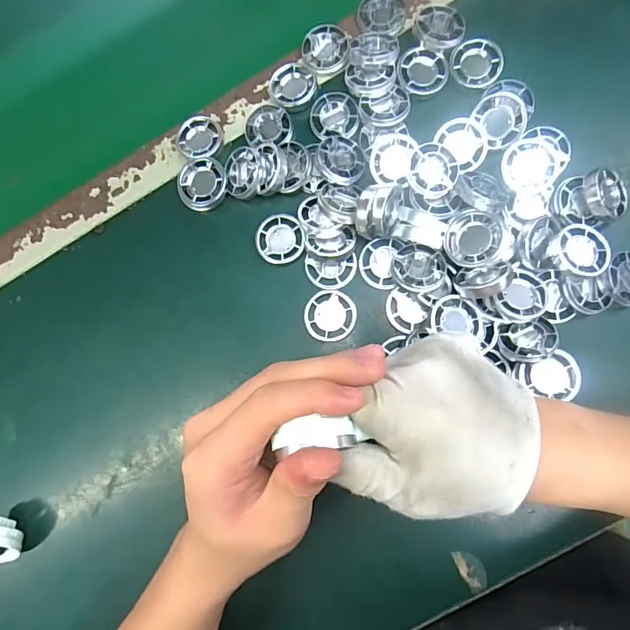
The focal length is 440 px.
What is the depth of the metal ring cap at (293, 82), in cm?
35.4
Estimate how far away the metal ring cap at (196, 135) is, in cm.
36.4
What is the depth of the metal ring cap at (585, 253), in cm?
30.1
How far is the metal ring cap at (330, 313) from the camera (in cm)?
33.2
